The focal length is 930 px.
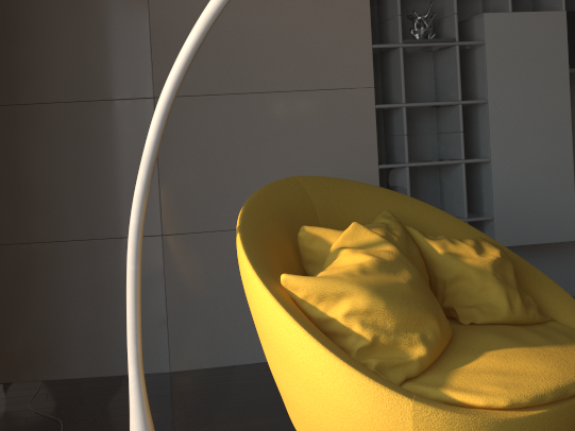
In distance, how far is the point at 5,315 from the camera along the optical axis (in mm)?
4737

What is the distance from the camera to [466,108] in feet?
17.6

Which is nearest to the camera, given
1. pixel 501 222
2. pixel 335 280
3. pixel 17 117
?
pixel 335 280

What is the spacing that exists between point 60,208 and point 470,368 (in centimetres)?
255

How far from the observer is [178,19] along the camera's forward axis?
468 centimetres

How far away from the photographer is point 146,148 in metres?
2.78

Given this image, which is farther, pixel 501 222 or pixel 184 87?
pixel 501 222

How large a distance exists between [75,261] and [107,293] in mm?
226

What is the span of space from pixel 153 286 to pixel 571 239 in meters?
2.31

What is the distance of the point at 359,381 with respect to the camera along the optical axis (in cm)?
257

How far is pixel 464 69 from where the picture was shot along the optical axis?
5.33 meters

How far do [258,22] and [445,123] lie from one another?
1.23 m

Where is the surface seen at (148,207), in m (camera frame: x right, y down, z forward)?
(-0.70, -0.04, 4.72)

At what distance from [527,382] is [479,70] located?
2700 millimetres

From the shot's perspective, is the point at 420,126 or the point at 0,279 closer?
the point at 0,279

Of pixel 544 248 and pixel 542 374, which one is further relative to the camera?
pixel 544 248

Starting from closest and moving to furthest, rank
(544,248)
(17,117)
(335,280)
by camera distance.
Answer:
(335,280)
(17,117)
(544,248)

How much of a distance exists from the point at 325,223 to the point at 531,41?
2.19 metres

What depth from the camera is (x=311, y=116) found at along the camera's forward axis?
486 cm

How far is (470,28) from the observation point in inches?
205

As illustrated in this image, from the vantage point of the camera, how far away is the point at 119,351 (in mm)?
4775

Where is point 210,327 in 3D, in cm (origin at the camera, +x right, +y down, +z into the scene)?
(-39, 57, 482)

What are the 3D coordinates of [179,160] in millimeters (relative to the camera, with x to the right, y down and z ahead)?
(-549, -279, 4730)
